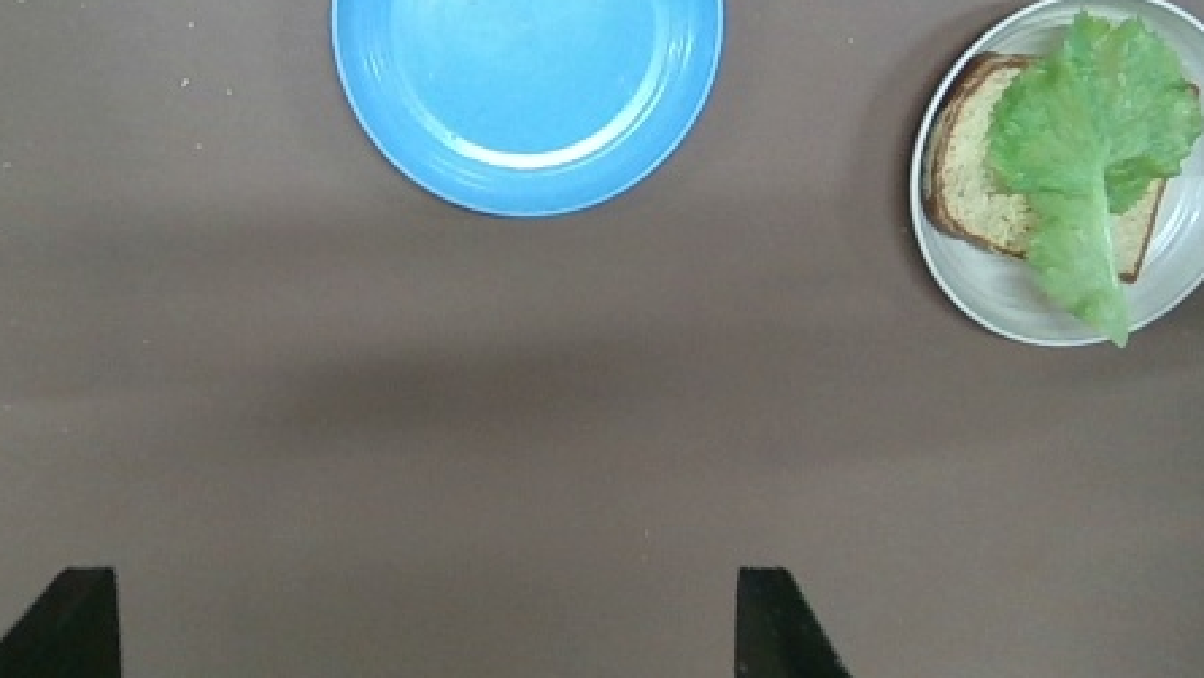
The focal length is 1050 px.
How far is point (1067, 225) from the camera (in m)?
0.546
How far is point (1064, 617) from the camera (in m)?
0.650
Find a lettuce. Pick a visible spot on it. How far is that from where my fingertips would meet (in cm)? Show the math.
Where the fingertips would meet: pixel (432, 588), depth ≈ 16.4 cm
Lettuce: pixel (1097, 122), depth ≈ 54.3 cm
Forward = object depth - fingertip depth = 54.3 - 16.4 = 37.9 cm
Right of the fingertips ≈ 32.3 cm
Down from the fingertips ≈ -9.9 cm
Straight-line distance = √(forward² + right² + down²) = √(37.9² + 32.3² + (-9.9)²) = 50.8 cm
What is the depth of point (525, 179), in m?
0.558
